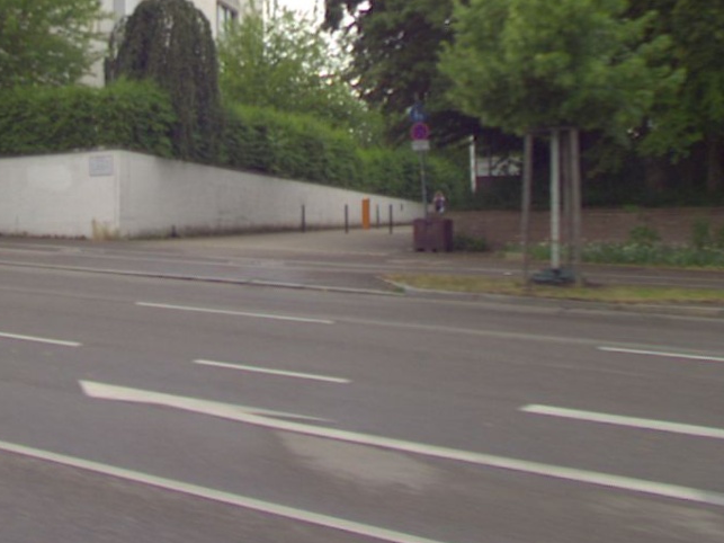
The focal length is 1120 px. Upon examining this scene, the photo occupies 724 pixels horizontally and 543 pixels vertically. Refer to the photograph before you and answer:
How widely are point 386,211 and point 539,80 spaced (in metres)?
38.9

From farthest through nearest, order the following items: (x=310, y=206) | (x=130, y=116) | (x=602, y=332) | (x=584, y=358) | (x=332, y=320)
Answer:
(x=310, y=206) → (x=130, y=116) → (x=332, y=320) → (x=602, y=332) → (x=584, y=358)

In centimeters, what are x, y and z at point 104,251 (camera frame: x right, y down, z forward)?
(-621, -42, 2649)

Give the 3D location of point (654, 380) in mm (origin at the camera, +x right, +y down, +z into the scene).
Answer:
(2274, 825, 9590)

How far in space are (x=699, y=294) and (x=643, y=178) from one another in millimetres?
12577

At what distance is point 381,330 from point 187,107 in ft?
66.8

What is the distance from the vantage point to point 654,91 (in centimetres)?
1613

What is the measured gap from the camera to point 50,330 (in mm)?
12072

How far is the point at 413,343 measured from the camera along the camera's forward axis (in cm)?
1186

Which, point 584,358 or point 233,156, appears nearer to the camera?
point 584,358

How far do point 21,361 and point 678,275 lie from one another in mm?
14529

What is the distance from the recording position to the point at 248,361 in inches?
404

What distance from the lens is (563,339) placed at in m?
12.4

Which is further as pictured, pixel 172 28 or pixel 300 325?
pixel 172 28

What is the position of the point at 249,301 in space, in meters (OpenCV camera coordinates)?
(-1.62, 0.42, 16.01)

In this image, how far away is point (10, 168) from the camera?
30.0 m

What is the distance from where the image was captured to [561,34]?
50.8 ft

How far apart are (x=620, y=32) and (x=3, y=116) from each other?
63.9ft

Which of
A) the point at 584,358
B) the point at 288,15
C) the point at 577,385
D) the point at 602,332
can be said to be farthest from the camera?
the point at 288,15

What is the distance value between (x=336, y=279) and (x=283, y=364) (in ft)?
30.6

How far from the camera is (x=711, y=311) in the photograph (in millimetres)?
14210

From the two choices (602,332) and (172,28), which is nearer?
(602,332)

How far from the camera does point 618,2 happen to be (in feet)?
51.4
